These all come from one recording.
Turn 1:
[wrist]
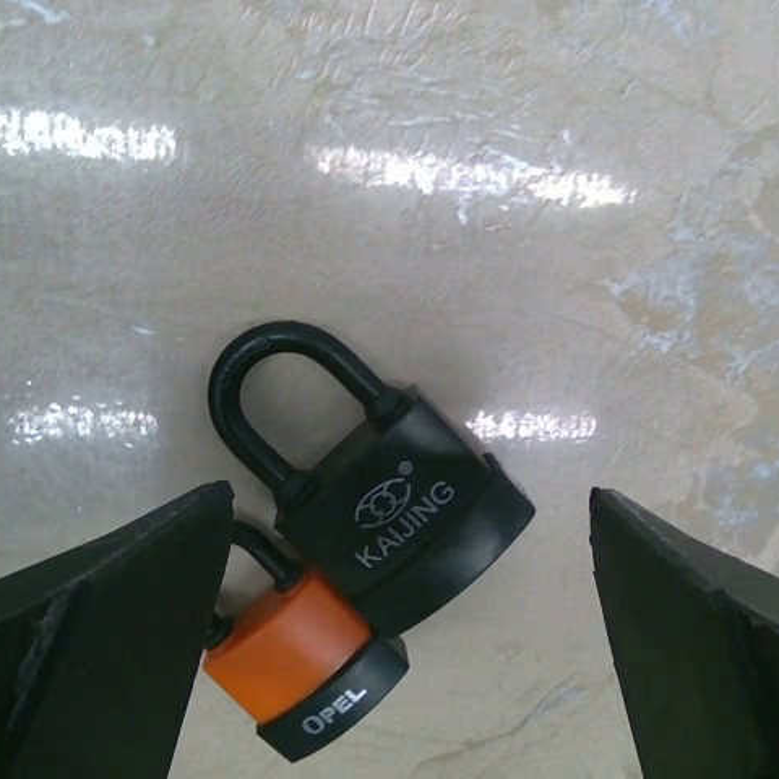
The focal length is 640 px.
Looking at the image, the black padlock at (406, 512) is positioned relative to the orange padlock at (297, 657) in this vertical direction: up.
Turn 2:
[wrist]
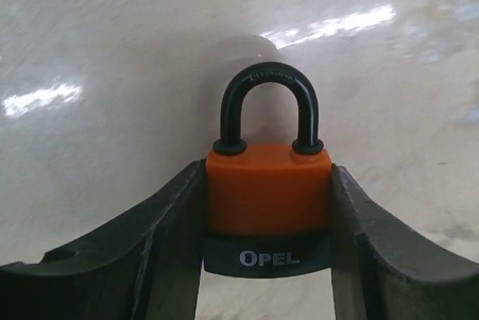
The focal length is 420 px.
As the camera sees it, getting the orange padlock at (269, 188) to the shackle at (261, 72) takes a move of 0.00 m left, 0.04 m up and 0.00 m forward.
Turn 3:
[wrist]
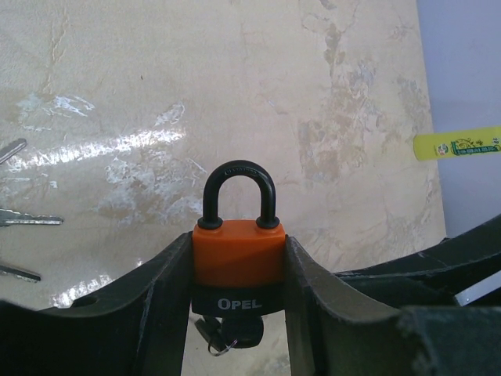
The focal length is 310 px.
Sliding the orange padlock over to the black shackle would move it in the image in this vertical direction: up.
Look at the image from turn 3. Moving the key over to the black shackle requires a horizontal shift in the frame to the right.
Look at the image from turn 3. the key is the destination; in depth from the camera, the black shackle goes farther
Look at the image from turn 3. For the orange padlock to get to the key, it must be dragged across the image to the left.
